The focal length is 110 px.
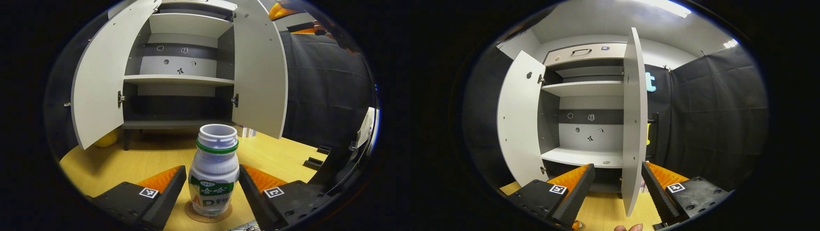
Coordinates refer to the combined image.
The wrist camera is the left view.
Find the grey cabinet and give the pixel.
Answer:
[178,79]

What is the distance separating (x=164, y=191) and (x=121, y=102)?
0.384m

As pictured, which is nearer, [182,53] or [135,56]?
[135,56]

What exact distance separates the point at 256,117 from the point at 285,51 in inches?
50.85

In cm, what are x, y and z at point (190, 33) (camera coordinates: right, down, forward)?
(-11.3, -65.0, 57.4)

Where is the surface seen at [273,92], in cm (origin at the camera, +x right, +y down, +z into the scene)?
(20.1, -7.7, 27.8)

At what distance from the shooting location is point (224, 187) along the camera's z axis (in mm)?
100

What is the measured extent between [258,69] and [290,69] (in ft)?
3.479

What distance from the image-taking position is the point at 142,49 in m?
0.475

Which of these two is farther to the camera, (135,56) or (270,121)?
(135,56)

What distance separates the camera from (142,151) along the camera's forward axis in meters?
0.391

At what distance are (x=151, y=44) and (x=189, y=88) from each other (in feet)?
1.460

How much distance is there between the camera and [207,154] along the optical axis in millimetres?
102

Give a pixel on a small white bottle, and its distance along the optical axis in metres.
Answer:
[213, 189], 0.099 metres

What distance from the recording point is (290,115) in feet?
3.247

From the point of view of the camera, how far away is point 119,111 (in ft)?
1.032

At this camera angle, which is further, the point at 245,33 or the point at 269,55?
the point at 245,33

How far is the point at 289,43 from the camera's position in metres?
0.840

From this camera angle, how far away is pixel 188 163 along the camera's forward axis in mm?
358

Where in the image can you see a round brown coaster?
[223, 216]
